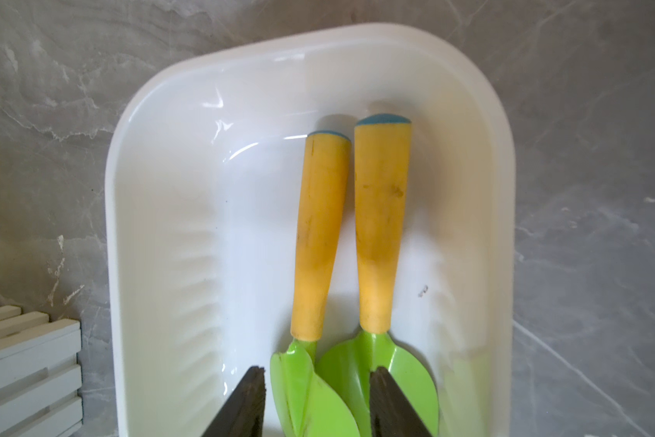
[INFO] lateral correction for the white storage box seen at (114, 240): left
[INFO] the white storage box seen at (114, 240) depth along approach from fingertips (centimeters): 4.4
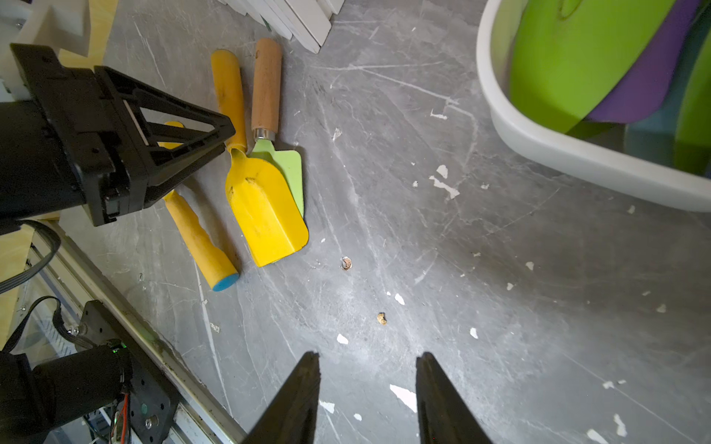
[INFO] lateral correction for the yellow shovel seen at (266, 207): left
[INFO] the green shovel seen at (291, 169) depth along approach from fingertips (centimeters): 15.6
